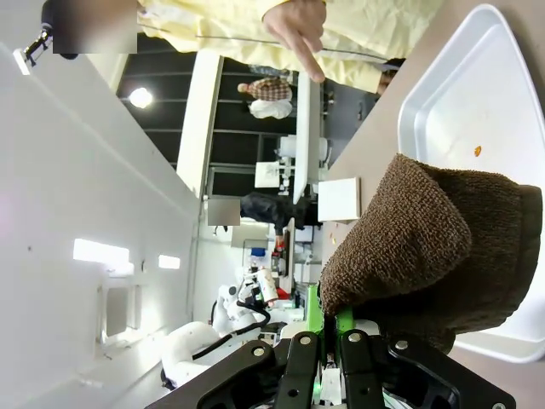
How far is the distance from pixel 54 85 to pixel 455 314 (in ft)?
7.998

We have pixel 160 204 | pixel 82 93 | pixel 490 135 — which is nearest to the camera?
pixel 490 135

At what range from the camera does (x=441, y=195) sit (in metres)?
0.105

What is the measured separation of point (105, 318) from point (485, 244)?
10.003 feet

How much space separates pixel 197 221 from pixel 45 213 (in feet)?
13.677

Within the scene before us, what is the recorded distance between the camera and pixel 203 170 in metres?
5.820

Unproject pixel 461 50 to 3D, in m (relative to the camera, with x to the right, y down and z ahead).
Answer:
(0.242, -0.203, 0.295)

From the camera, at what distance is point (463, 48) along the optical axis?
289 mm

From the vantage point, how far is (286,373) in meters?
0.087

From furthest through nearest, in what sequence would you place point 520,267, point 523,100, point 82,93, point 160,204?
point 160,204 → point 82,93 → point 523,100 → point 520,267

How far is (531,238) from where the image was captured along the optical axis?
10.8 cm

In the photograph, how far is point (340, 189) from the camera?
76.8 centimetres

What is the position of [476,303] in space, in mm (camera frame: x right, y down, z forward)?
(98, 42, 119)

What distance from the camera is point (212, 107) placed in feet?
19.405

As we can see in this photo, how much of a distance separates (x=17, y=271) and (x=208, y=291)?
174.01 inches

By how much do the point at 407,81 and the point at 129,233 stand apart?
323.6cm

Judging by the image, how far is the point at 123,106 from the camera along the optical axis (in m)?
2.792

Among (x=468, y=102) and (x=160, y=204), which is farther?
(x=160, y=204)

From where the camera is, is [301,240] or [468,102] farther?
[301,240]

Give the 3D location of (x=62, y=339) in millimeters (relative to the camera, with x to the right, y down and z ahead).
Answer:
(-1538, 943, 1842)

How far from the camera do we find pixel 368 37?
532 mm

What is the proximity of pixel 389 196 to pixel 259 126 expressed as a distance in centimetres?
635.2

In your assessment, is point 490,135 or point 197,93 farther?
point 197,93
